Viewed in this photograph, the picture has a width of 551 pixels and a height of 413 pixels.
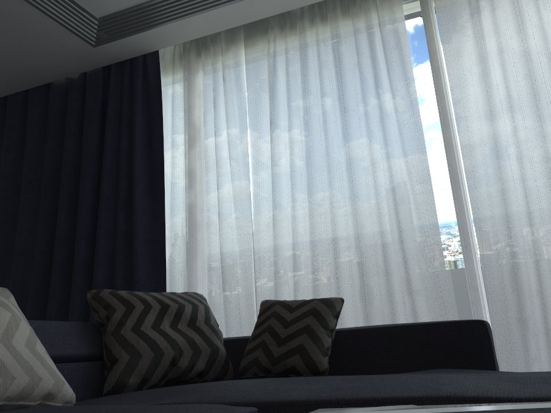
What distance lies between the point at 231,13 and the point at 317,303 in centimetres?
207

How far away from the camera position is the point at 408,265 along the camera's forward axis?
2.91 m

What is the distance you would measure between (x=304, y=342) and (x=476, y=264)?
118 centimetres

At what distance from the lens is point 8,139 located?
169 inches

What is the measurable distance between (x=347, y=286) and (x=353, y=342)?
76cm

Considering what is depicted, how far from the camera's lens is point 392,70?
10.6 ft

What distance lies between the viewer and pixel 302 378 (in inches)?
73.2

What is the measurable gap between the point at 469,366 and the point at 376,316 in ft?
2.81

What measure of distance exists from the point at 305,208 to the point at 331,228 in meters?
0.23

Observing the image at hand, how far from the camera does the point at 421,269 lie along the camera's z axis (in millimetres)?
2946

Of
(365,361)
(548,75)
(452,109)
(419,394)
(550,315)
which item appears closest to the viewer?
(419,394)

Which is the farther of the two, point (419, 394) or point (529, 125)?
point (529, 125)

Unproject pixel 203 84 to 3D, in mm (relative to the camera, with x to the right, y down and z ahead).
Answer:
(-505, -852, 3755)

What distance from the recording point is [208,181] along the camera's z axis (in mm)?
3574

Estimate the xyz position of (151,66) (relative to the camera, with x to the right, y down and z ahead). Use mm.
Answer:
(-903, -1018, 3915)

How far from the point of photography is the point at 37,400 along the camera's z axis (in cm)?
160

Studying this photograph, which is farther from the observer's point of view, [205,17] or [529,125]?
[205,17]

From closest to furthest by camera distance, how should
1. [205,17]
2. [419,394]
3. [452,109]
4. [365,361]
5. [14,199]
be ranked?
[419,394]
[365,361]
[452,109]
[205,17]
[14,199]

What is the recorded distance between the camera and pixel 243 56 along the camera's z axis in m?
3.71

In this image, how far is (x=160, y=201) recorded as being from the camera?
3.63 metres

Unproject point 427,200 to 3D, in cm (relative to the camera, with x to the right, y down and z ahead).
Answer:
(84, -3, 299)

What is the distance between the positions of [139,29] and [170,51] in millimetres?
408
